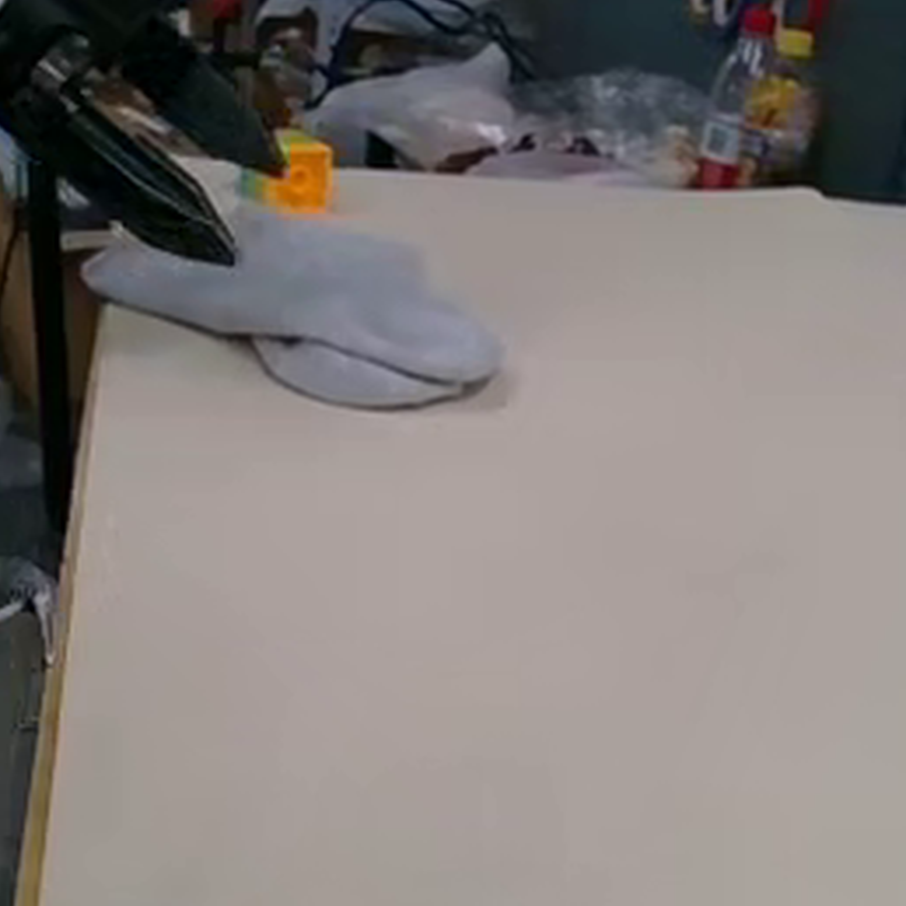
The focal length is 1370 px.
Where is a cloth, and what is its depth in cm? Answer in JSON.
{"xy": [337, 309], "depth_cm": 48.8}
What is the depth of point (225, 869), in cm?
26.1
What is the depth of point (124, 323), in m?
0.492
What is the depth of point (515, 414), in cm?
46.4
